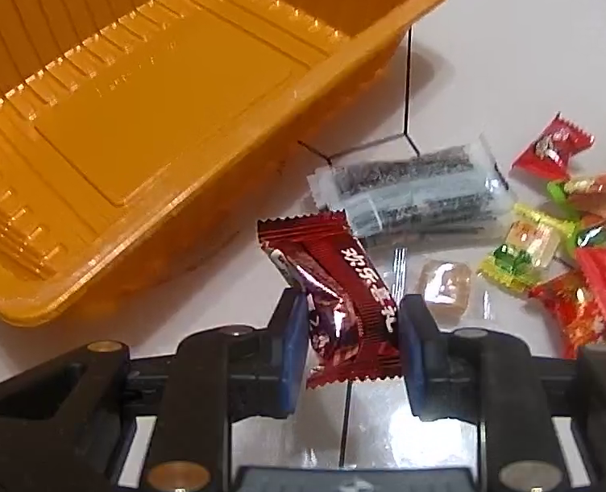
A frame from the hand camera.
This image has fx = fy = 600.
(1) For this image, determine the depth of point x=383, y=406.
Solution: 23.4 centimeters.
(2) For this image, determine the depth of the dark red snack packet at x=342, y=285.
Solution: 15.8 centimeters.
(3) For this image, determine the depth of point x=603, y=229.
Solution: 25.9 centimeters.
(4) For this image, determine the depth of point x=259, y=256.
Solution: 27.1 centimeters.
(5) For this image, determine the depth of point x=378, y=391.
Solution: 23.8 centimeters.
